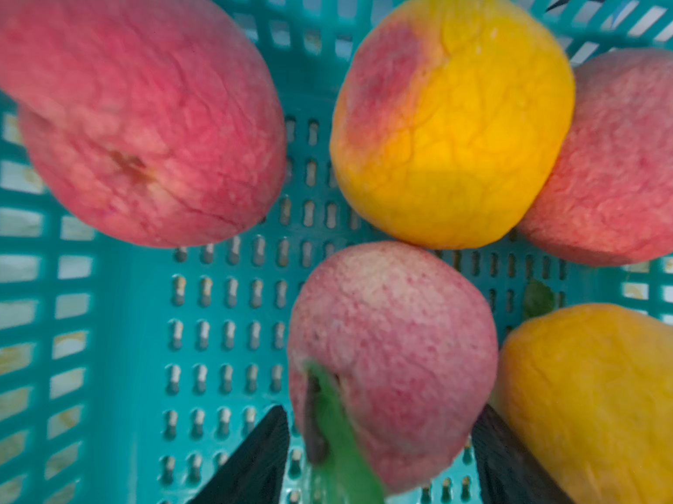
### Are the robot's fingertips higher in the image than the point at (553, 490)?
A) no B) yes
B

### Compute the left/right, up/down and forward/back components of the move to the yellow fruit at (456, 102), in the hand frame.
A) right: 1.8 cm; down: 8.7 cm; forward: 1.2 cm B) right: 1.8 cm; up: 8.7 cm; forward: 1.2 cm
B

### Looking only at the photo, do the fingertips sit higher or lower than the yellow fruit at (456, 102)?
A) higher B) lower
B

